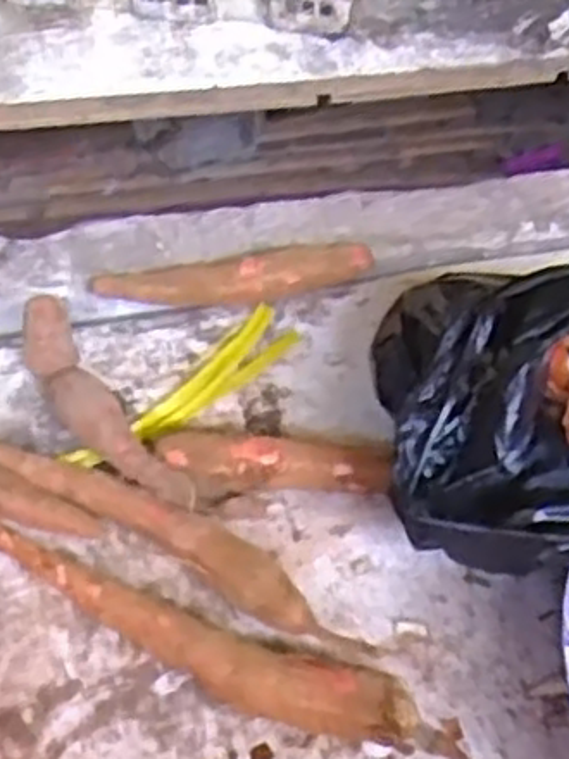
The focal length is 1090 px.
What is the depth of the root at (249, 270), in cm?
77.8
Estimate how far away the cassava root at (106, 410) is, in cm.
69.4
